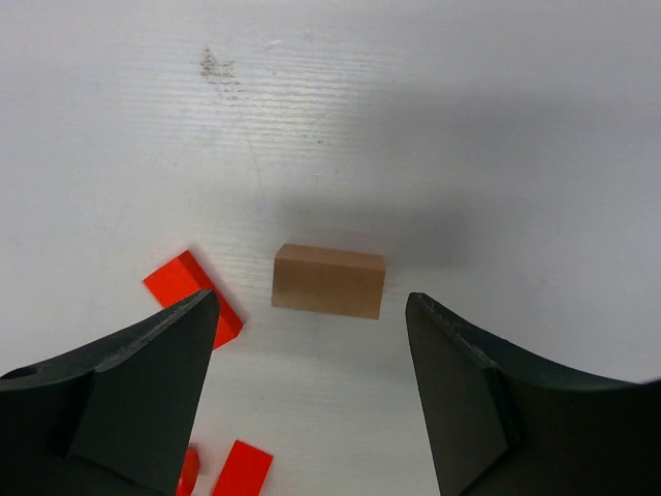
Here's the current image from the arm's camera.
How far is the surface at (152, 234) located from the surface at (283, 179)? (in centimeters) 7.3 cm.
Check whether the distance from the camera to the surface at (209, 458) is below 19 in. Yes.
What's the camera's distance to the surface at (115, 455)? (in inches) 3.1 in.
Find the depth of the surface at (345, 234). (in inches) 7.6 in.
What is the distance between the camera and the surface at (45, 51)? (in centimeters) 17.9 cm.
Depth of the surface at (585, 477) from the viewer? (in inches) 2.1 in.
